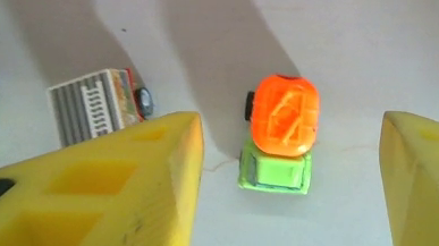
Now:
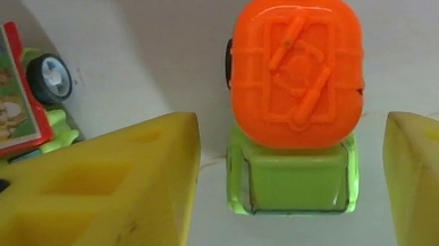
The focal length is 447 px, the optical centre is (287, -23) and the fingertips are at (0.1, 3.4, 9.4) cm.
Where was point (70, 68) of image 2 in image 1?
[152, 96]
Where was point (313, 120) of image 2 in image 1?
[289, 142]
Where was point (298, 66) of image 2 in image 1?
[285, 114]
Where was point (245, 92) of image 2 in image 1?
[259, 125]
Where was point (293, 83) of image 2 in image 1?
[282, 122]
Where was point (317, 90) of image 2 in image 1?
[293, 127]
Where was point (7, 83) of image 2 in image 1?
[130, 103]
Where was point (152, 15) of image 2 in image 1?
[203, 70]
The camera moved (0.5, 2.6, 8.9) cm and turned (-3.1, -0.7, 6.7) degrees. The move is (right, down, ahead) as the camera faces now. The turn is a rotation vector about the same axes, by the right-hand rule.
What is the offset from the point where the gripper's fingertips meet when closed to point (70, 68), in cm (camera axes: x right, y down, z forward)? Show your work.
Same point in image 1: (152, 96)
Lens distortion: small
Corrected for the turn = (152, 96) rotated by (3.1, 0.7, -6.7) degrees = (173, 84)
Parallax in x = 173 − 70 = 103 px
Pixels from centre = 173 − 287 = -114 px
Depth = (focal length × move right − pixels from centre × move ahead) / parallax = (447 × 0.5 − (-114) × 8.9) / 103 = (223.5 − (-1014.6)) / 103 = 1238.1 / 103 = 12.0 cm
Right of the camera = (x − centre x) × depth / focal length = (70 − 287) × 12.0 / 447 = -5.8 cm
Down from the camera = (y − centre y) × depth / focal length = (68 − (-23)) × 12.0 / 447 = 2.4 cm
From the fingertips = (right, down, depth) − fingertips = (-5.8, 2.4, 12.0) − (0.1, 3.4, 9.4) = (-5.9, -1.0, 2.6) cm
Between the fingers? no
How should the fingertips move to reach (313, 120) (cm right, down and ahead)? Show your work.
Same point in image 1: (289, 142)
Lens distortion: small
Corrected for the turn = (289, 142) rotated by (3.1, 0.7, -6.7) degrees = (312, 113)
Parallax in y = 113 − 120 = -7 px, too small to triangulate
Depth ≈ 7.8 cm
Right of the camera = (x − centre x) × depth / focal length = (313 − 287) × 7.8 / 447 = 0.5 cm
Down from the camera = (y − centre y) × depth / focal length = (120 − (-23)) × 7.8 / 447 = 2.5 cm
From the fingertips = (right, down, depth) − fingertips = (0.5, 2.5, 7.8) − (0.1, 3.4, 9.4) = (0.4, -0.9, -1.6) cm
Between the fingers? maybe
